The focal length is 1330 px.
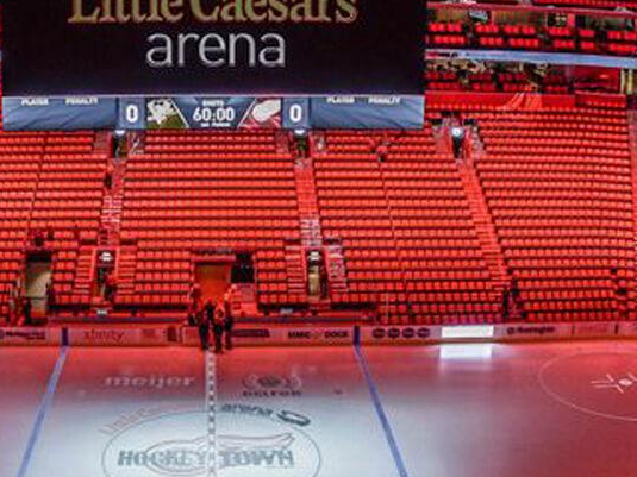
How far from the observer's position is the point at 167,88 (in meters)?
20.5

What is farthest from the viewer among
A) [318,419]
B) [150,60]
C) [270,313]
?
[270,313]

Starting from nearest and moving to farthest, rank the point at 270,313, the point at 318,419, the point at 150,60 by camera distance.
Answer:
the point at 150,60, the point at 318,419, the point at 270,313

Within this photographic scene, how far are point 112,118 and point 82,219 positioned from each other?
1432cm

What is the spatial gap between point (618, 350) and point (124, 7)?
17.4 meters

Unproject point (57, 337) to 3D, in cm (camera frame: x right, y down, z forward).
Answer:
(-642, 243, 3215)

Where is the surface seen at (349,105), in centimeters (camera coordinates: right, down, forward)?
(46, -212, 2135)

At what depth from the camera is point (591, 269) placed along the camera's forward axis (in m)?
35.0

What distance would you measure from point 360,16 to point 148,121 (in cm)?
373

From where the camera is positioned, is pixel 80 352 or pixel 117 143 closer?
pixel 80 352

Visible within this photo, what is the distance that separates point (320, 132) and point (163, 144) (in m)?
4.55

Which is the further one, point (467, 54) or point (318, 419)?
point (467, 54)

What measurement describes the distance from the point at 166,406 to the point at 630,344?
39.3 feet

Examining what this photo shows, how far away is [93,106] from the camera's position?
69.4 ft

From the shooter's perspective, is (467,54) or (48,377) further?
(467,54)

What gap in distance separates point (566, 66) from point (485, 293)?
997 cm

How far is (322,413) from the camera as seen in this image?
28304mm

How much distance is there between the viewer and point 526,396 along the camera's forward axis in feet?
97.1

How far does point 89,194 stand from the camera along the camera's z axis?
118 feet

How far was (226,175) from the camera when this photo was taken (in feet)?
121

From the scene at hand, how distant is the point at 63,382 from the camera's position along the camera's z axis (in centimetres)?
2954

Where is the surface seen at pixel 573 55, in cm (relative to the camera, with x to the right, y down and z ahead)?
(677, -493, 3667)

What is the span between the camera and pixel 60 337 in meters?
32.1
